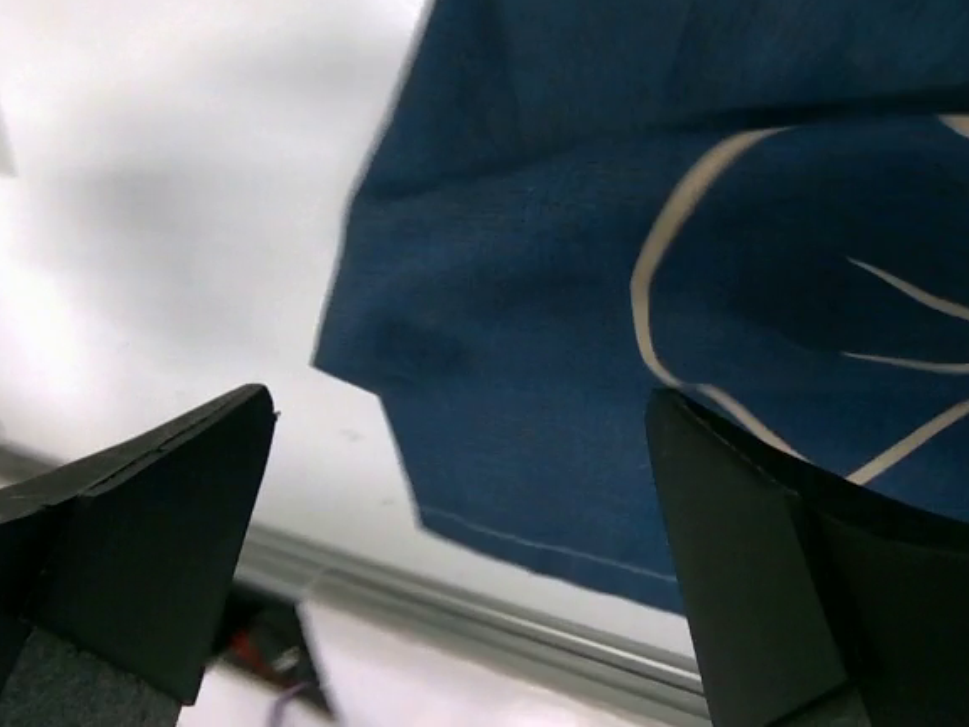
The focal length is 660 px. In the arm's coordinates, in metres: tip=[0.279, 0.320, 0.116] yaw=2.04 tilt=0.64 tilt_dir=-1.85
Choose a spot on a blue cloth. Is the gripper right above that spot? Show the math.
Blue cloth: at (593, 53)
Spot straight below the gripper: (599, 270)
Error right in the picture ≈ -0.006 m
Error up in the picture ≈ 0.068 m
Picture right, in the arm's axes = (cos(yaw), sin(yaw)) = (cos(2.04), sin(2.04)) = (-0.452, 0.892)
Picture up, in the arm's axes = (-sin(yaw), cos(yaw)) = (-0.892, -0.452)
Move = error right × picture right + error up × picture up = -0.006 × (-0.452, 0.892) + 0.068 × (-0.892, -0.452) = (-0.058, -0.036) m
New position = tip + move = (0.279, 0.320) + (-0.058, -0.036) = (0.221, 0.284) m
Length of the move = √((-0.058)² + (-0.036)²) = 0.068 m
Lined up (within 0.02 m)? 0.068 ≥ 0.02, so no
